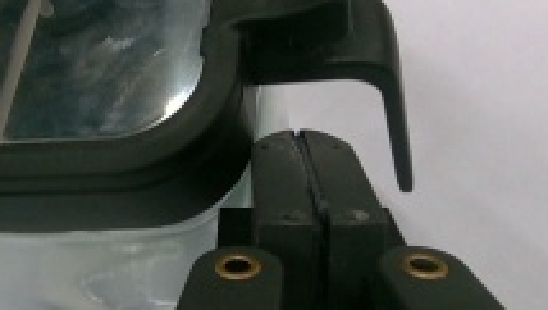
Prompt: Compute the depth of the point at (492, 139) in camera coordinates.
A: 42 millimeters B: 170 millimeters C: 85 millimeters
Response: B

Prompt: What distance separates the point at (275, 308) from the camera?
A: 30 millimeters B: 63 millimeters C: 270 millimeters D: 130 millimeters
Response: B

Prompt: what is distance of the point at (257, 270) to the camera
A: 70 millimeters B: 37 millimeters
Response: A

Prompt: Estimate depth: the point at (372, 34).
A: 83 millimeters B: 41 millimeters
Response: A

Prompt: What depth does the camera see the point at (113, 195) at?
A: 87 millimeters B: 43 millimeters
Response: A

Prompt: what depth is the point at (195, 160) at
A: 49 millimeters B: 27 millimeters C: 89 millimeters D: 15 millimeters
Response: C

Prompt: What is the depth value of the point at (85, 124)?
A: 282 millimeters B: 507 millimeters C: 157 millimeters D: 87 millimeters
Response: D

